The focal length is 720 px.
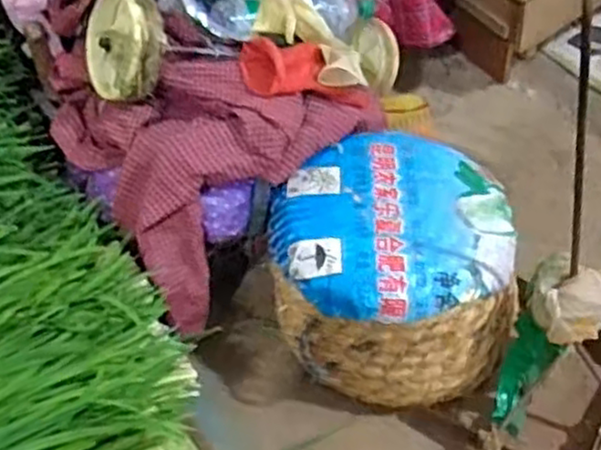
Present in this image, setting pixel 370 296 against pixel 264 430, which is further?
pixel 264 430

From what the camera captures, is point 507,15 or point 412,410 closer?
point 412,410

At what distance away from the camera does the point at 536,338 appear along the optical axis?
0.843m

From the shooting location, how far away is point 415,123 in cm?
126.4

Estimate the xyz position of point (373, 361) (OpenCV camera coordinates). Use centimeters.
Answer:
(8.8, 16.5, 87.2)

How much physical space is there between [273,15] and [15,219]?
1.338ft

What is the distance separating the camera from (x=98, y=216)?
2.962 ft

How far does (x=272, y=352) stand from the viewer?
98.1cm

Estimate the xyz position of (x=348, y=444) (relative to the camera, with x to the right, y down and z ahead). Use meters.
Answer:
(0.063, 0.286, 0.934)

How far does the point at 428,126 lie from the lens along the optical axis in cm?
127.9

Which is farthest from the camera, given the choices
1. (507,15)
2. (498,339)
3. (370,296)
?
(507,15)

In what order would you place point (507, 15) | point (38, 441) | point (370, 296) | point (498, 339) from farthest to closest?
1. point (507, 15)
2. point (498, 339)
3. point (370, 296)
4. point (38, 441)

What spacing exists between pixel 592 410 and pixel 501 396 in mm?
171

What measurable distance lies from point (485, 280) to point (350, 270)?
0.497 ft

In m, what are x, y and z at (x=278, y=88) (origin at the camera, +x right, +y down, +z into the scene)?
(-0.026, -0.159, 0.836)

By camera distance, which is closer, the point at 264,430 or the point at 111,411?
the point at 111,411

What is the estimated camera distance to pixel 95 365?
2.362 ft

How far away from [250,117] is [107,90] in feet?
0.610

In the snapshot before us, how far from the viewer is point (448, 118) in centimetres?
133.0

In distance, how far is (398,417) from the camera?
96.2 centimetres

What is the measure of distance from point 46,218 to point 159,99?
199mm

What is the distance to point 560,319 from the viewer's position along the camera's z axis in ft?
2.554

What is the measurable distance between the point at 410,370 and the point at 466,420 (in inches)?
5.61
